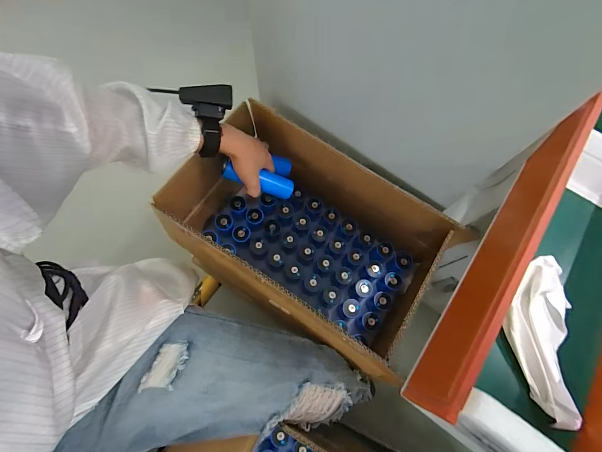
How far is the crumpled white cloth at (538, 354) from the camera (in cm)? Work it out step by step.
Edges: (538, 256), (553, 428)
Real size ~ 20.2 cm
Size in pixels = sqrt((553 - 538)**2 + (428 - 256)**2) = 173 px
Focal length ~ 300 px
Depth = focal length * real size / size in pixels = 300 * 20.2 / 173 = 35.0 cm
